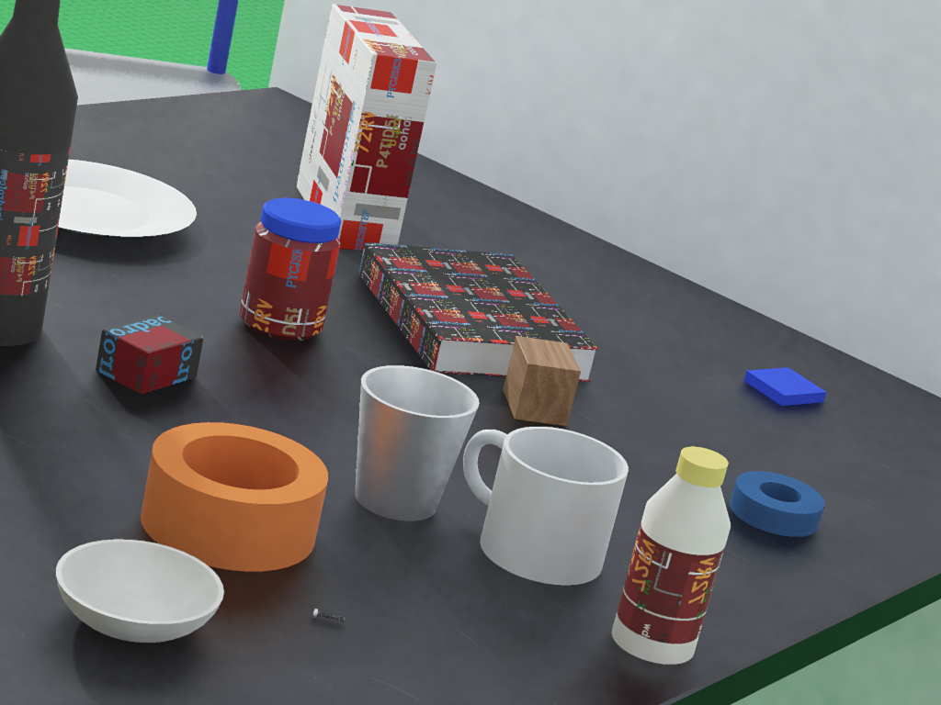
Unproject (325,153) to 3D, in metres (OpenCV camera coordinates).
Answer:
(-0.133, -0.182, 2.023)

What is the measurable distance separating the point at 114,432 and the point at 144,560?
8.42 inches

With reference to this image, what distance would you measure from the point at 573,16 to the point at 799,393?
492mm

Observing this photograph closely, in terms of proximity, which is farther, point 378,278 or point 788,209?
point 788,209

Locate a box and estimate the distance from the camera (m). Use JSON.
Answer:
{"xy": [149, 353], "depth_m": 1.586}

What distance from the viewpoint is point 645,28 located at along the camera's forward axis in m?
2.09

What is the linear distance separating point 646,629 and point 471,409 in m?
0.20

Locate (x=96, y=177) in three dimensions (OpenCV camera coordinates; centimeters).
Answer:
(-33.5, -15.7, 198.1)

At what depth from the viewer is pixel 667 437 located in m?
1.74

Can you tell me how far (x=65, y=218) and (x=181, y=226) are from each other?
98 millimetres

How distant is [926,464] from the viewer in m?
1.80

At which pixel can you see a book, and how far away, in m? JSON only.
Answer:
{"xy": [467, 307], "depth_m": 1.824}

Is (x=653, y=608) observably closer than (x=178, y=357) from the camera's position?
Yes

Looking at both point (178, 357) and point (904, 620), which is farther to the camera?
point (904, 620)

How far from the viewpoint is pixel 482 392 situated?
1.74 meters

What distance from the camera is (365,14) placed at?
203.5 cm

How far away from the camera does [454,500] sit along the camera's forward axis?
1547 millimetres

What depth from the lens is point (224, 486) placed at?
1.38 metres

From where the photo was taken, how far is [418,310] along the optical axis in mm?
1793
